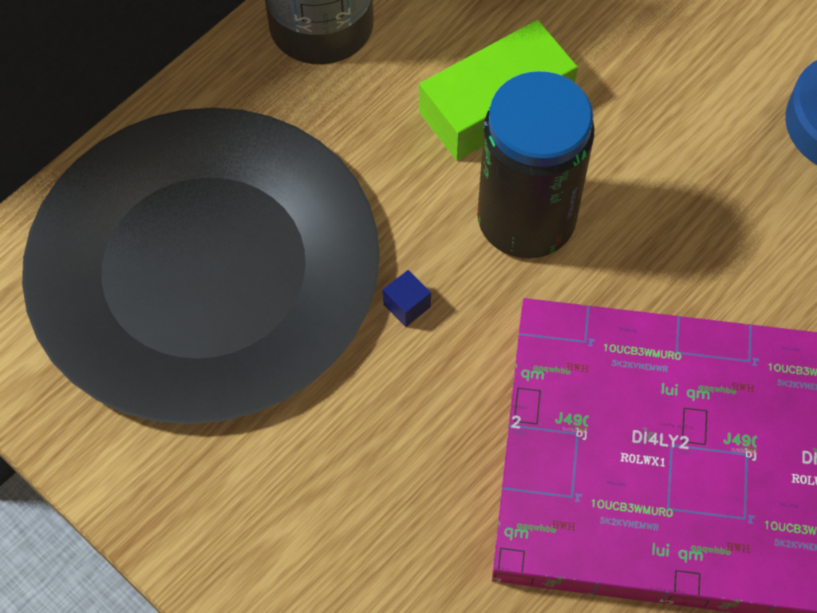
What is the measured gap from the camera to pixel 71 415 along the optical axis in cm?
101.8

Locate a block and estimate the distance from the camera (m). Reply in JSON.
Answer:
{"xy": [478, 80], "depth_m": 1.094}

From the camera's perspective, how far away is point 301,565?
3.178 ft

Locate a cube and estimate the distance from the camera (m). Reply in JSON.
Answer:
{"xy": [407, 298], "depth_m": 1.030}

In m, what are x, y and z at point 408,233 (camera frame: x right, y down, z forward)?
(0.000, -0.056, 1.082)

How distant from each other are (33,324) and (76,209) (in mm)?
102

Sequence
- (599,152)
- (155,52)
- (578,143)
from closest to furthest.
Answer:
1. (578,143)
2. (599,152)
3. (155,52)

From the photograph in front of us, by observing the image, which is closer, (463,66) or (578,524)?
(578,524)

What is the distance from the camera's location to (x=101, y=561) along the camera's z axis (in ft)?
6.01

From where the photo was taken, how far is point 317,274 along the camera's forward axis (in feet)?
3.48

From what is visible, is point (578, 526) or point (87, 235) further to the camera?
point (87, 235)

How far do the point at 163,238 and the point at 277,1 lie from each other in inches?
8.11

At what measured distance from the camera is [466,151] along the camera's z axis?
3.628 feet

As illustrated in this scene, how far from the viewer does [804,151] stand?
1102 mm

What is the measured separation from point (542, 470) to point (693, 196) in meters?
0.27

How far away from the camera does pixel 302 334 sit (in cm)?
103.4

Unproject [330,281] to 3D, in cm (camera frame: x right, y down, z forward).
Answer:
(-5.9, -1.9, 105.3)

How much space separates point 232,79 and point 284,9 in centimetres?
8.2

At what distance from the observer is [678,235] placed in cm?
108.0
